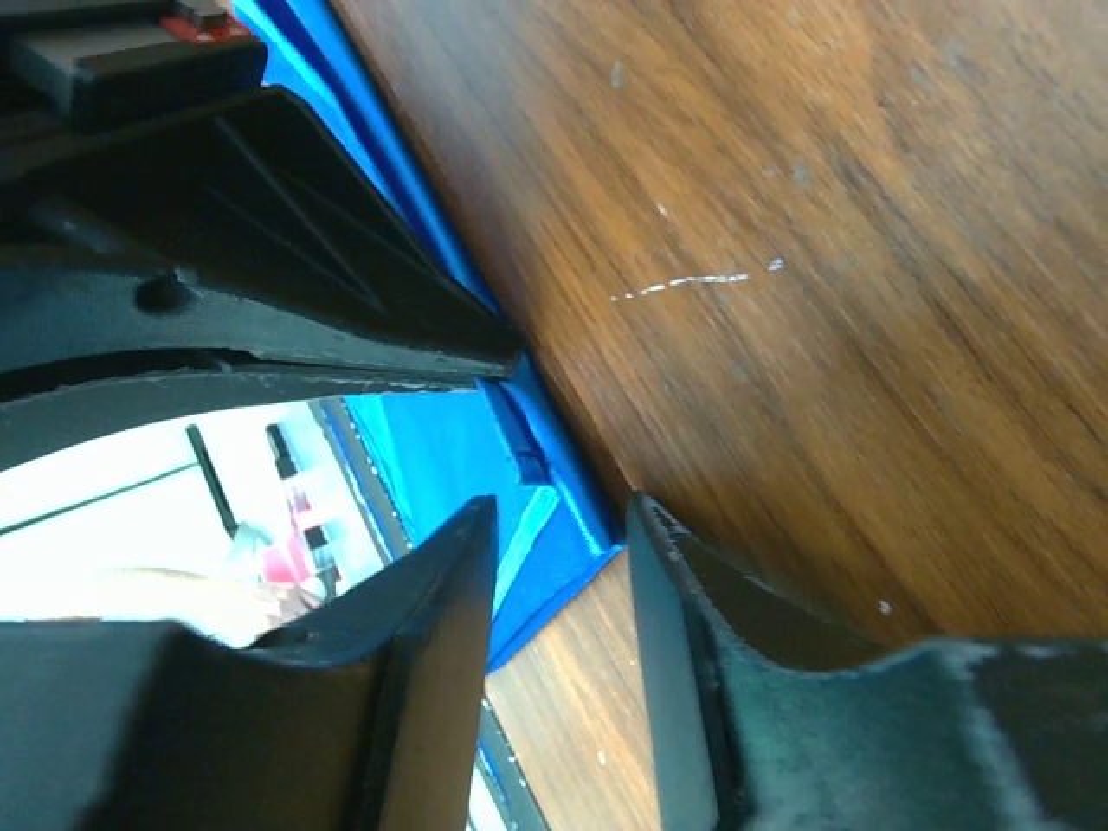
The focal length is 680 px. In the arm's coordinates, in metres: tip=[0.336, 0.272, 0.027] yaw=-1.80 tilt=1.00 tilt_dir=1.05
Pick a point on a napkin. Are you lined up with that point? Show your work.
Napkin: pixel (537, 476)
Where the gripper would land if lowered vertically: (619, 481)
Error right in the picture ≈ -0.016 m
Error up in the picture ≈ -0.004 m
Picture right, in the arm's axes = (cos(yaw), sin(yaw)) = (cos(-1.80), sin(-1.80)) = (-0.227, -0.974)
Picture up, in the arm's axes = (-sin(yaw), cos(yaw)) = (0.974, -0.227)
Move = error right × picture right + error up × picture up = -0.016 × (-0.227, -0.974) + (-0.004) × (0.974, -0.227) = (0.000, 0.016) m
Target = tip + move = (0.336, 0.272) + (0.000, 0.016) = (0.336, 0.288) m
Distance to move = √(0.000² + 0.016²) = 0.016 m
Lined up (within 0.02 m)? 0.016 < 0.02, so yes
